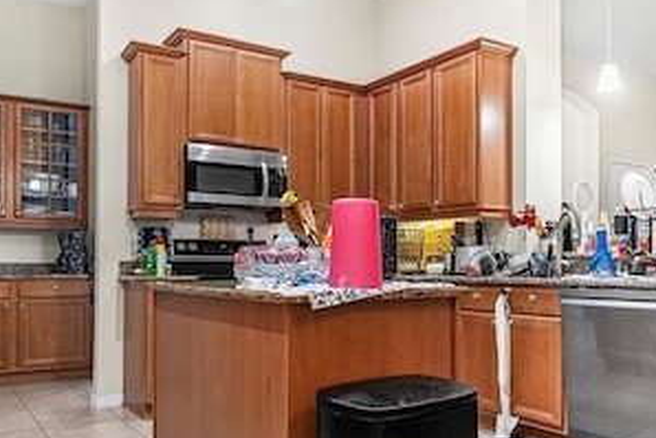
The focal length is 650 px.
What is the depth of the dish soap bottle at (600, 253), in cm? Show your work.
Endpoints: (602, 225), (602, 276)
True size ≈ 28.5 cm
Size in pixels = 276 − 225 = 51 px
Distance from the camera = focal length × true size / size in pixels = 650 × 28.5 / 51 = 363.2 cm
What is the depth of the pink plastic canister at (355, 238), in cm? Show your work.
Endpoints: (355, 197), (355, 289)
True size ≈ 27.1 cm
Size in pixels = 289 − 197 = 92 px
Distance from the camera = focal length × true size / size in pixels = 650 × 27.1 / 92 = 191.5 cm
